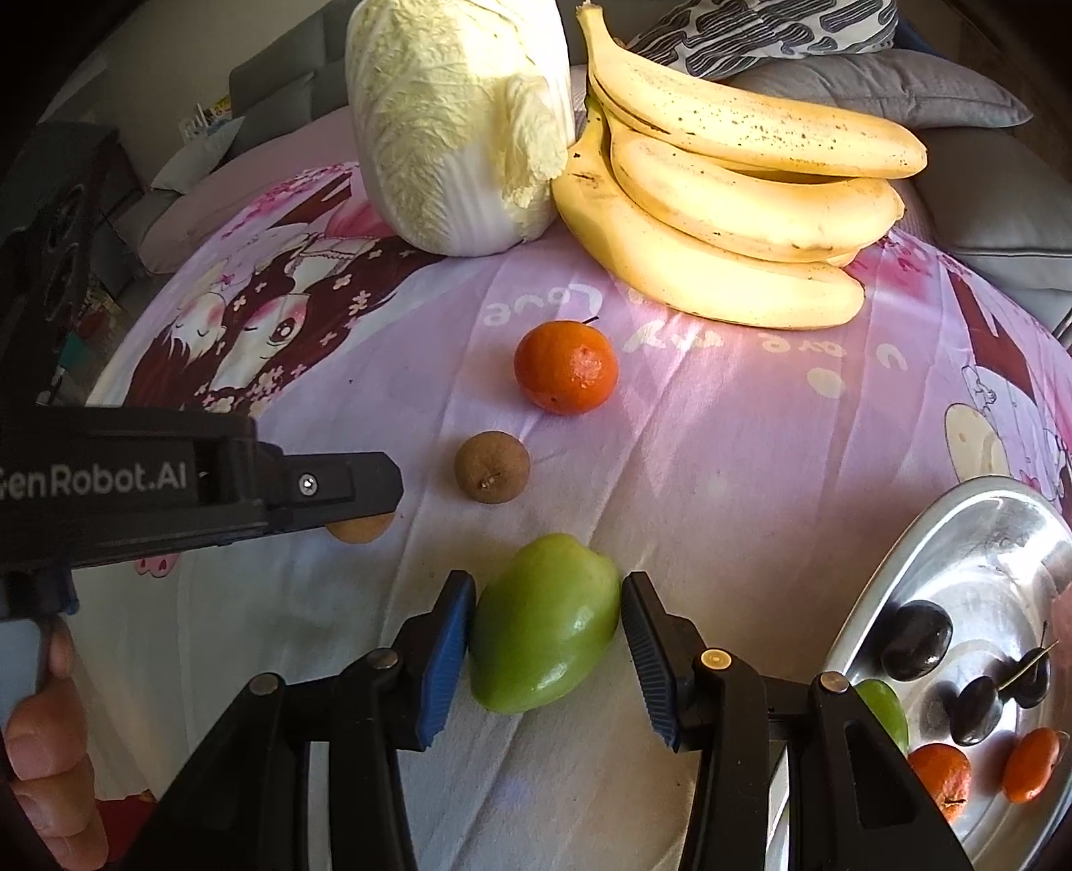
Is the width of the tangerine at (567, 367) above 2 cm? yes
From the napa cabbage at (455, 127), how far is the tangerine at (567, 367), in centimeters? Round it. 11 cm
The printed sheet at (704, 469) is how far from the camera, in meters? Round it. 0.14 m
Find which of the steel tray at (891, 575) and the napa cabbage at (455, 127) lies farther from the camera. the napa cabbage
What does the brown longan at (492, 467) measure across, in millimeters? 27 mm
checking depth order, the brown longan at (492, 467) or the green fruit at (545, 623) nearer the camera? the green fruit
